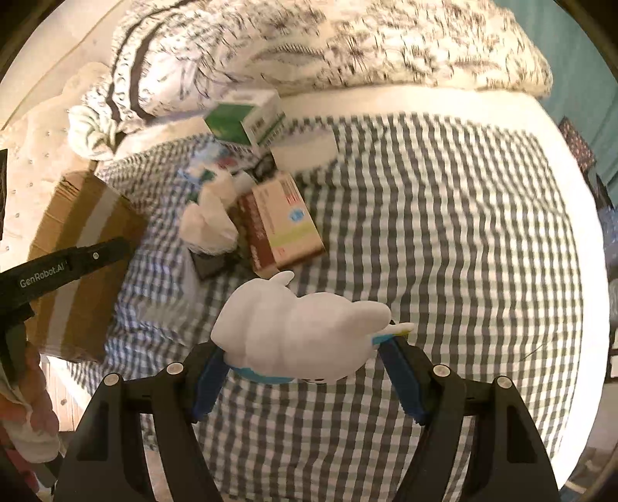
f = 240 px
**Could you estimate the x, y, z coordinates of the white plush toy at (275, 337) relative to the camera? I'd like them in m, and the axes are x right, y up, z backward.**
-0.012, -0.030, -0.088

